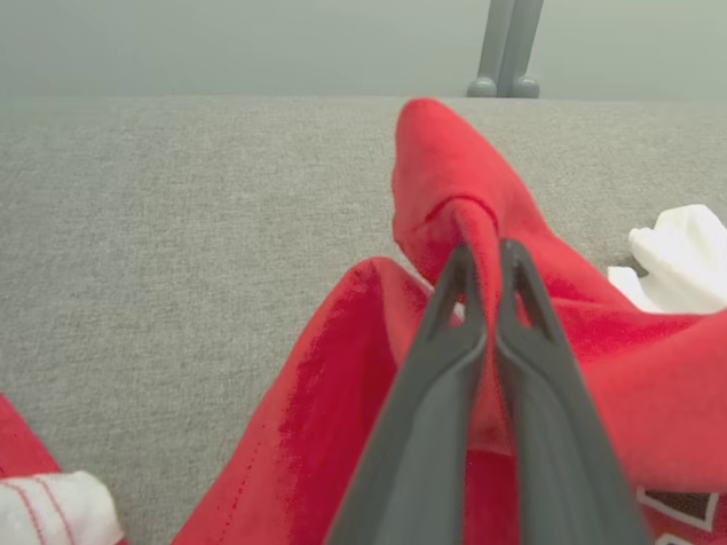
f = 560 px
I'd like to know the distance between the spot at (x=0, y=261) and the spot at (x=103, y=349). I need it in cm. Answer in JSON.
Answer:
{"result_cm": 7.0}
I'd like to know the distance between the spot at (x=403, y=18) and the spot at (x=295, y=73). I need it in cm. Answer in JSON.
Answer:
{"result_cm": 14.2}
I'd like to know the distance between the spot at (x=208, y=199) and the spot at (x=10, y=521). I need it in cm. Answer in JSON.
Answer:
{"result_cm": 16.4}
Compute the depth of the spot at (x=403, y=18) in camera coordinates. I need it in cm. Answer in JSON.
Answer:
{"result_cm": 63.3}
What distance is the spot at (x=0, y=261) from the camera at, in cm? Answer in JSON.
Answer:
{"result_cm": 25.7}
Tell me the distance from the camera to the spot at (x=167, y=489). I need it in cm. Answer in JSON.
Answer:
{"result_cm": 19.2}
